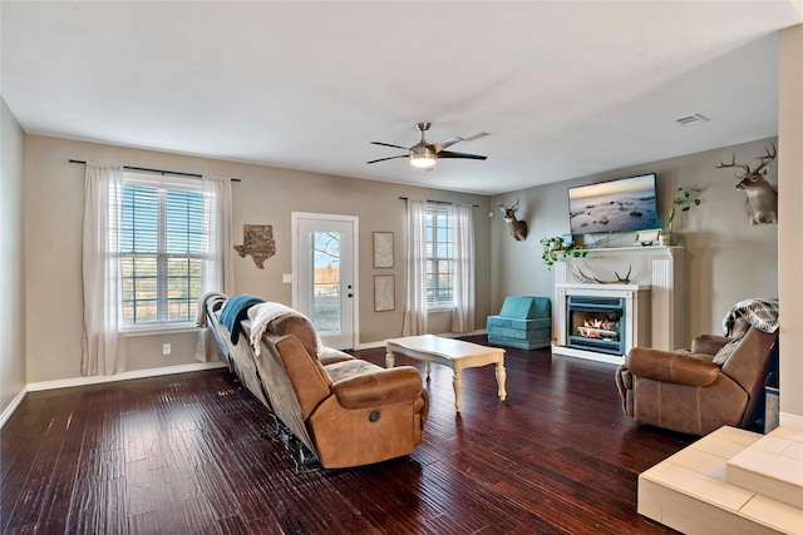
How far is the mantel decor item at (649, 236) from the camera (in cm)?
593.0
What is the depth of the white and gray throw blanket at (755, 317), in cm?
302.9
